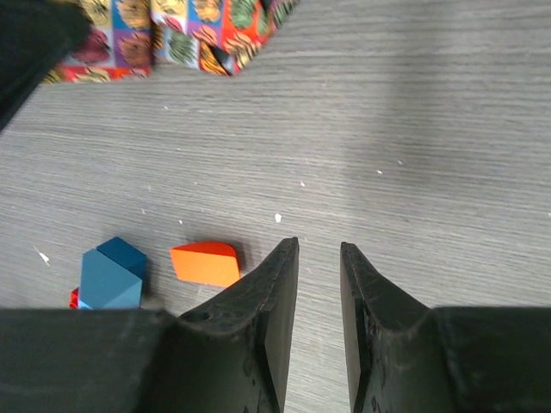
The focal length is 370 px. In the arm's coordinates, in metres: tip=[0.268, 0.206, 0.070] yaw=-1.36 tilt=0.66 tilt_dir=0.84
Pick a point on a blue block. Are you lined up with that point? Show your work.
Blue block: at (115, 249)
Spot straight below the gripper: (363, 204)
Error right in the picture ≈ -0.193 m
Error up in the picture ≈ -0.063 m
Picture right, in the arm's axes = (cos(yaw), sin(yaw)) = (cos(-1.36), sin(-1.36)) = (0.209, -0.978)
Picture up, in the arm's axes = (-sin(yaw), cos(yaw)) = (0.978, 0.209)
Move = error right × picture right + error up × picture up = -0.193 × (0.209, -0.978) + (-0.063) × (0.978, 0.209) = (-0.102, 0.176) m
Target = tip + move = (0.268, 0.206) + (-0.102, 0.176) = (0.166, 0.382) m
Distance to move = √((-0.102)² + 0.176²) = 0.203 m
Lined up (within 0.02 m)? 0.203 ≥ 0.02, so no
